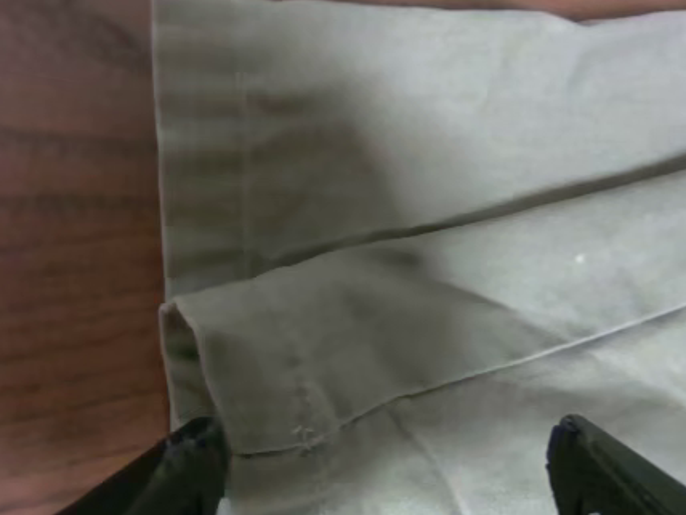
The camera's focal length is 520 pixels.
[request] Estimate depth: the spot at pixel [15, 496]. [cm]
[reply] Roughly 12.1 centimetres.
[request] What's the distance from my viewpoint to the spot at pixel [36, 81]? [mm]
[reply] It's about 132 millimetres away.
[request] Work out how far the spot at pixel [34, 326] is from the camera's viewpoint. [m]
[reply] Close to 0.126 metres.
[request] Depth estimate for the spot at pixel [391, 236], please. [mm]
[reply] 144 millimetres from the camera.
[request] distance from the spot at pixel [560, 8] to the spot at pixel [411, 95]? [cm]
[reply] 6.3 centimetres or so.
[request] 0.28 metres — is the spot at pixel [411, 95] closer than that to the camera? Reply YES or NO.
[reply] YES
